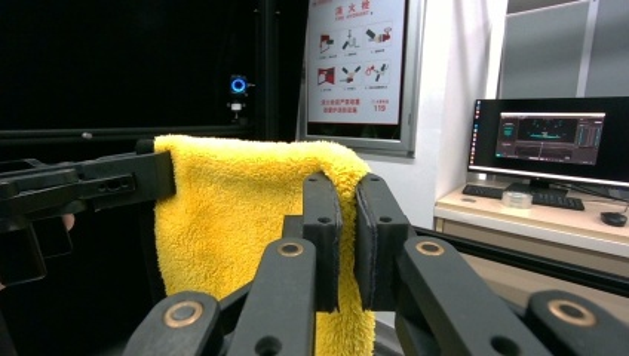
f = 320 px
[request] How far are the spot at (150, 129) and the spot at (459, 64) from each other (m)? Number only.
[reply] 1.24
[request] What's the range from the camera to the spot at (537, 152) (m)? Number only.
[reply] 1.43
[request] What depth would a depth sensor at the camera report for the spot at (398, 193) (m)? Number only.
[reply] 1.43
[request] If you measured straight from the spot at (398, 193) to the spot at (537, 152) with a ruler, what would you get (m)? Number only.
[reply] 0.65
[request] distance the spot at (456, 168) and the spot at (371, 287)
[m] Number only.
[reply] 1.56
